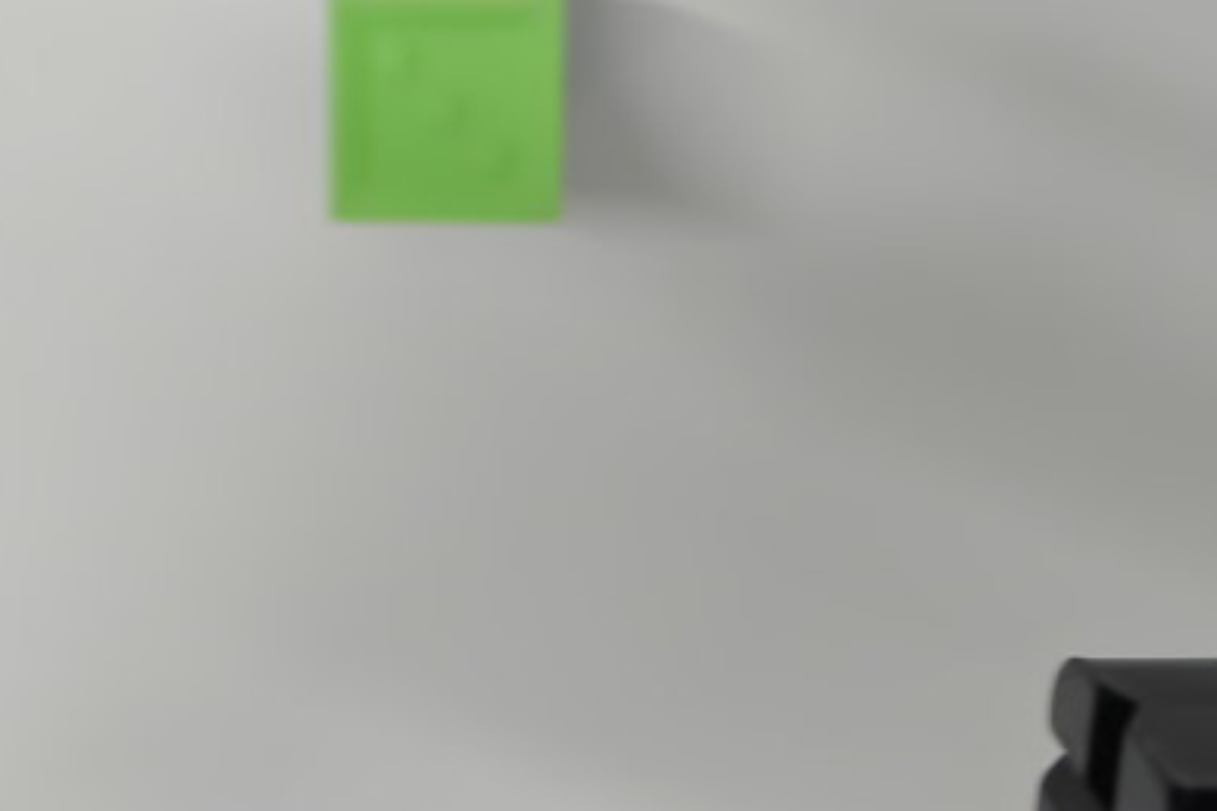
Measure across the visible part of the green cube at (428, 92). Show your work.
Actual size ≈ 5.2 cm
Opposite edges: (332, 92), (563, 92)
Apparent size = 563 - 332 = 231 px
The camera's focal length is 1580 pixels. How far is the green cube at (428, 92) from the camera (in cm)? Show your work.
Distance from the camera = focal length * actual size / apparent size = 1580 * 5.2 / 231 = 35.6 cm
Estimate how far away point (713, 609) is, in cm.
50.8
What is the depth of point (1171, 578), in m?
0.504
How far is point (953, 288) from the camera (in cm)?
47.8
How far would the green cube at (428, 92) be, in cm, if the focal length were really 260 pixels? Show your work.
Distance from the camera = focal length * actual size / apparent size = 260 * 5.2 / 231 = 5.9 cm
